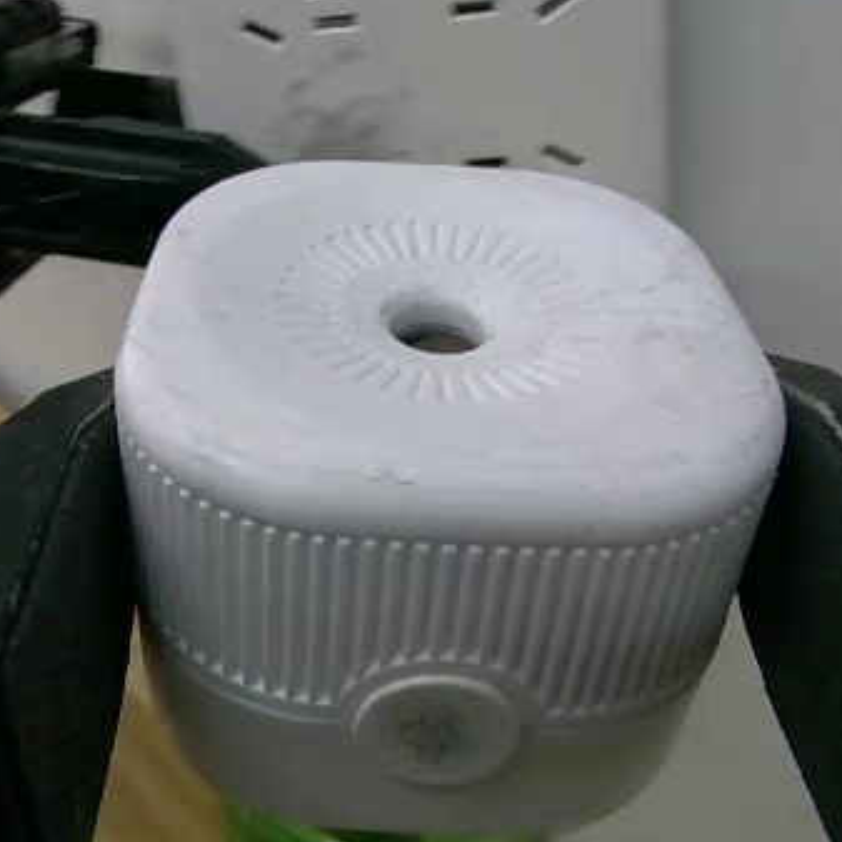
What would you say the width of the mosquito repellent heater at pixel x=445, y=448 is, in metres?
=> 0.049
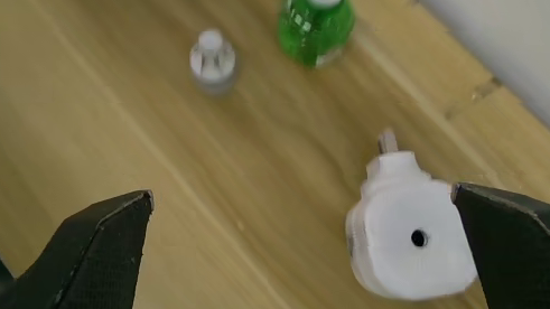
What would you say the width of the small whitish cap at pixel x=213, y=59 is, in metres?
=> 0.028
